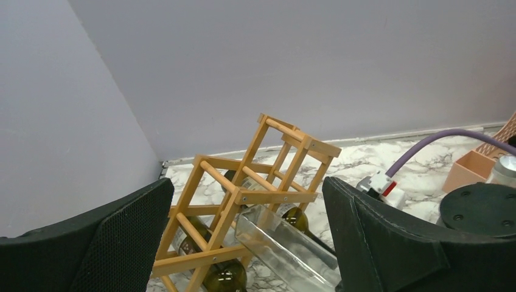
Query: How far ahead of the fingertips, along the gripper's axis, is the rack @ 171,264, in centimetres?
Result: 2 cm
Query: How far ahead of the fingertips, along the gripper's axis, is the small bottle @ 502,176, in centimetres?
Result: 12 cm
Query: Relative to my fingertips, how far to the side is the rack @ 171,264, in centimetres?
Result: left by 10 cm
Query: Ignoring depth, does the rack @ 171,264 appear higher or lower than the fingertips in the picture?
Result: lower
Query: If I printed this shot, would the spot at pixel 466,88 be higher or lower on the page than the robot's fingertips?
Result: higher
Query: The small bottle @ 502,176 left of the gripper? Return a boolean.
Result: false
